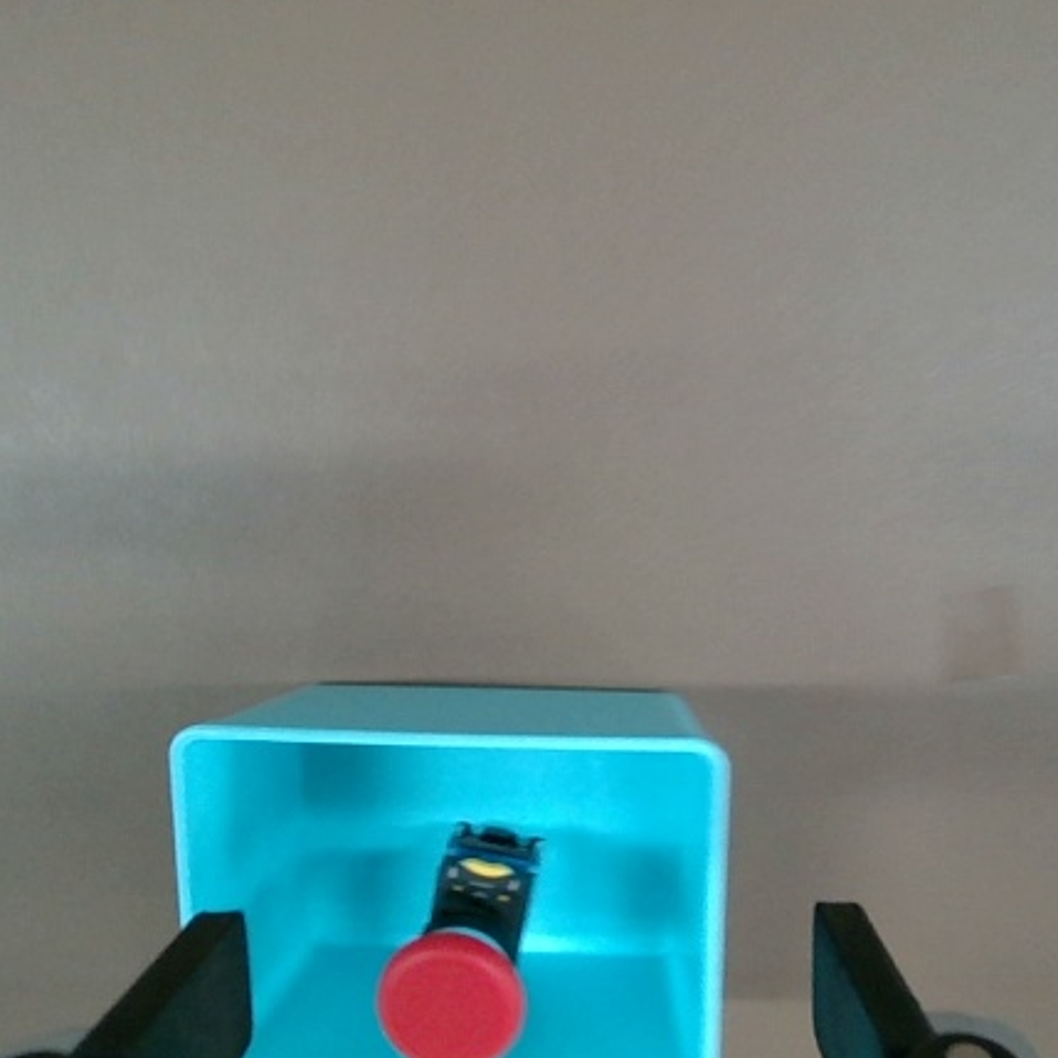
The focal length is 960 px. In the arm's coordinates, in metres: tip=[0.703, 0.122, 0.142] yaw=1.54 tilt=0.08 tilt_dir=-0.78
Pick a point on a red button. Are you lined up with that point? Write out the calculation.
Red button: at (450, 1002)
Going straight down, the gripper lands at: (583, 725)
Offset right in the picture ≈ -0.033 m
Offset up in the picture ≈ -0.060 m
Picture right, in the arm's axes = (cos(yaw), sin(yaw)) = (cos(1.54), sin(1.54)) = (0.031, 1.000)
Picture up, in the arm's axes = (-sin(yaw), cos(yaw)) = (-1.000, 0.031)
Move = offset right × picture right + offset up × picture up = -0.033 × (0.031, 1.000) + (-0.060) × (-1.000, 0.031) = (0.059, -0.035) m
New position = tip + move = (0.703, 0.122) + (0.059, -0.035) = (0.762, 0.087) m
Length of the move = √(0.059² + (-0.035)²) = 0.069 m
Lined up (within 0.02 m)? 0.069 ≥ 0.02, so no
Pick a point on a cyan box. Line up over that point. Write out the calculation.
Cyan box: at (701, 930)
Going straight down, the gripper lands at: (583, 725)
Offset right in the picture ≈ 0.033 m
Offset up in the picture ≈ -0.050 m
Picture right, in the arm's axes = (cos(yaw), sin(yaw)) = (cos(1.54), sin(1.54)) = (0.031, 1.000)
Picture up, in the arm's axes = (-sin(yaw), cos(yaw)) = (-1.000, 0.031)
Move = offset right × picture right + offset up × picture up = 0.033 × (0.031, 1.000) + (-0.050) × (-1.000, 0.031) = (0.051, 0.031) m
New position = tip + move = (0.703, 0.122) + (0.051, 0.031) = (0.754, 0.153) m
Length of the move = √(0.051² + 0.031²) = 0.060 m
Lined up before the move (within 0.02 m)? 0.060 ≥ 0.02, so no
